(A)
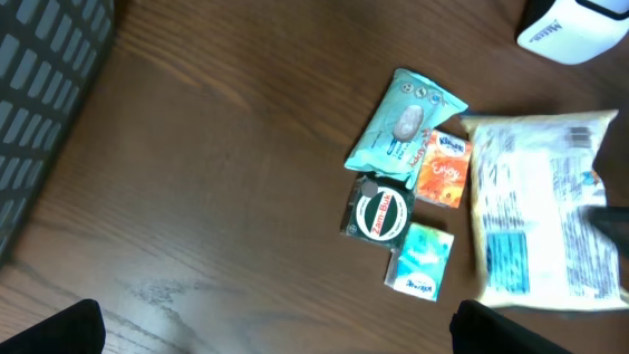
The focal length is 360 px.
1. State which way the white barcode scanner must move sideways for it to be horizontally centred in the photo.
Left.
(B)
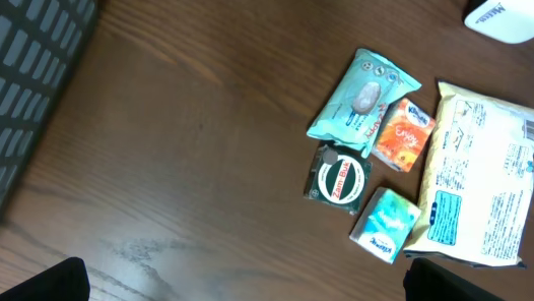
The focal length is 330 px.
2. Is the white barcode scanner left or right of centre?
Right.
